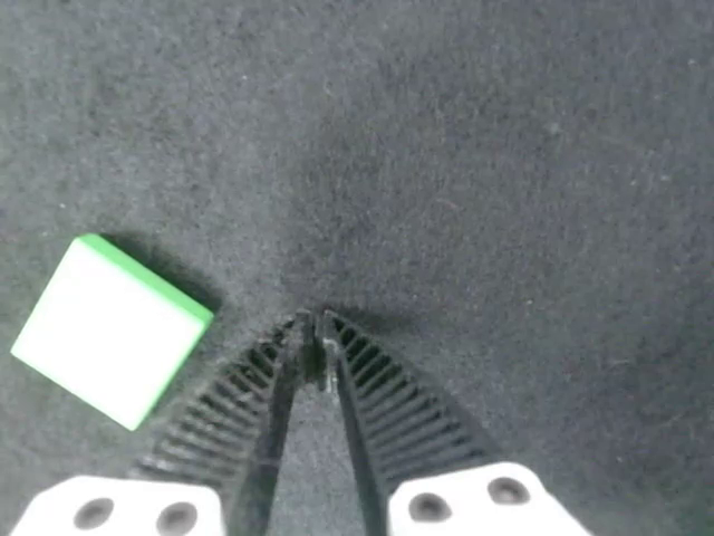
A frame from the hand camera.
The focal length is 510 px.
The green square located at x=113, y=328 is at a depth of 11.9cm.
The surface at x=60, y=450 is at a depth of 13.7cm.
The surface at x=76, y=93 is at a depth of 11.7cm.
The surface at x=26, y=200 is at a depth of 12.3cm.
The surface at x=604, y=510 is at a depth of 12.8cm.
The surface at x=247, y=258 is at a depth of 12.2cm.
